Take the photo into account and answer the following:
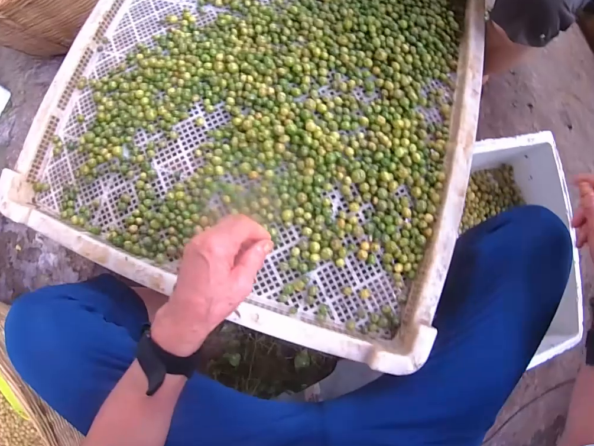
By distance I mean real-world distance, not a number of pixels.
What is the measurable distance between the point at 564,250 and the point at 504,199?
380 millimetres

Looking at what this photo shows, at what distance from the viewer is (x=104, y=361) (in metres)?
0.327

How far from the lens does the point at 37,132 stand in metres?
0.398

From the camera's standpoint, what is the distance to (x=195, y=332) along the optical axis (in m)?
0.291

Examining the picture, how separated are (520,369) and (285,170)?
384 mm

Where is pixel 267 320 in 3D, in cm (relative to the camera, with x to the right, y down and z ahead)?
(-3.1, 10.6, 38.9)

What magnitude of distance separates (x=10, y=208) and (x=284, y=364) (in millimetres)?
555

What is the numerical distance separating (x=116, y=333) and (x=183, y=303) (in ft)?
0.488

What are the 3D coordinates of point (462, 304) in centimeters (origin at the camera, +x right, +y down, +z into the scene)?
(18.5, 9.4, 37.1)

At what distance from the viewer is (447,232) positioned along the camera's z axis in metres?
0.403

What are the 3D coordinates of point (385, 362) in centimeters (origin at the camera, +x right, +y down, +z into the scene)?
(9.6, 15.1, 36.4)

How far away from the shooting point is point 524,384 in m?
0.702

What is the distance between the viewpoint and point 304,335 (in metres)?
0.387

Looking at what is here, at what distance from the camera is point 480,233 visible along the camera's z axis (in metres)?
0.391

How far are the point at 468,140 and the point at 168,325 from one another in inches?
15.57

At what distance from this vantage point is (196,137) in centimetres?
44.3

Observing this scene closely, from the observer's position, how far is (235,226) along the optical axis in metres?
0.318
